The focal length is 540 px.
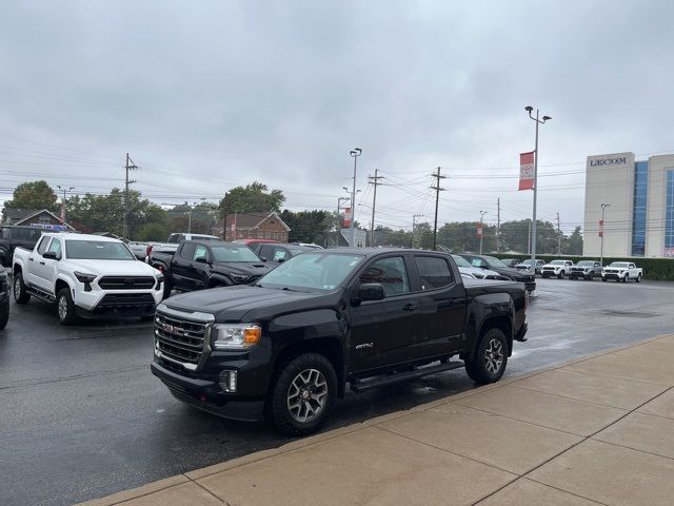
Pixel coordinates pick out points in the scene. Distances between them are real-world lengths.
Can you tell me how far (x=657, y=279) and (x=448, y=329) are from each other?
56.7 metres

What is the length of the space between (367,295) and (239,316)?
1349mm

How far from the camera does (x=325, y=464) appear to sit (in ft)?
13.7

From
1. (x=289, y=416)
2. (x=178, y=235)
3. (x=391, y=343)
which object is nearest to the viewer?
(x=289, y=416)

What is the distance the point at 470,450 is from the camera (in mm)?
4598

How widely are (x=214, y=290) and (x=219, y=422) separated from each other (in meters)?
1.34

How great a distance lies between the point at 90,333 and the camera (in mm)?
9930

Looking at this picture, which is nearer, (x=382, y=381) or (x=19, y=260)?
(x=382, y=381)

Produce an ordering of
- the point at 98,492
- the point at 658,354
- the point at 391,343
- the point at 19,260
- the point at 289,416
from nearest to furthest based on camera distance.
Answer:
1. the point at 98,492
2. the point at 289,416
3. the point at 391,343
4. the point at 658,354
5. the point at 19,260

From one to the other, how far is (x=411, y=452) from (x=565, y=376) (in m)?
3.95

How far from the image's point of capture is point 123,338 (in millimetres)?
9633

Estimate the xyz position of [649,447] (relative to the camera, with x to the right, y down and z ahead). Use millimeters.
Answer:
(2796, 1740, 4812)

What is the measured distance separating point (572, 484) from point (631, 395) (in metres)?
3.23

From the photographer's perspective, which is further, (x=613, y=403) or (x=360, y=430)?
(x=613, y=403)

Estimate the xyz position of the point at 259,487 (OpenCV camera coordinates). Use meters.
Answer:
(-0.54, 1.64, 3.76)

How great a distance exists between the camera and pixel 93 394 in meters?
6.17

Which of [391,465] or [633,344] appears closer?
[391,465]

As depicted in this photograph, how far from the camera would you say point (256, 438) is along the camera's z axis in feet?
16.4

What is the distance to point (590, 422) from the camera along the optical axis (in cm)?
550

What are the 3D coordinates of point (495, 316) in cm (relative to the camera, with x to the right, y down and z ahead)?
(215, 86, 729)

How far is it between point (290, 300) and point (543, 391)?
3650 mm

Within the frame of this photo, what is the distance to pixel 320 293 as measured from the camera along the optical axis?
5.35 meters

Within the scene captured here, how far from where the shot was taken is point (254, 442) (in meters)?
4.89
